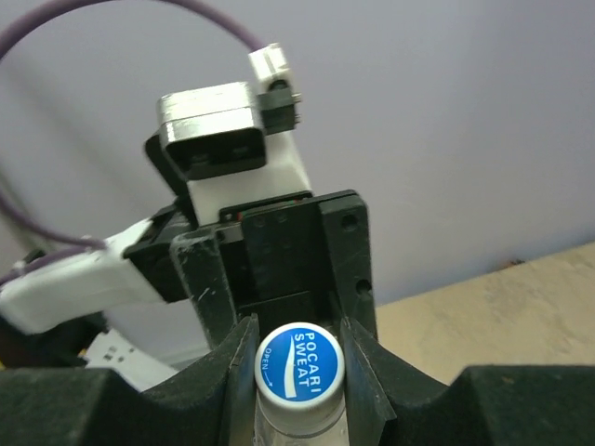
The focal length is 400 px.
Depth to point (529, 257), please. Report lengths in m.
0.820 m
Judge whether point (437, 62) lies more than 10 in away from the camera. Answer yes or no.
Yes
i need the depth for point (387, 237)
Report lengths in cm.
75.0 cm
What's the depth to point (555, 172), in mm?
722 mm
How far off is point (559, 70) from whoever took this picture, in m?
0.628 m
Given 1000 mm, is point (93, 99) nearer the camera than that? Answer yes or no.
Yes
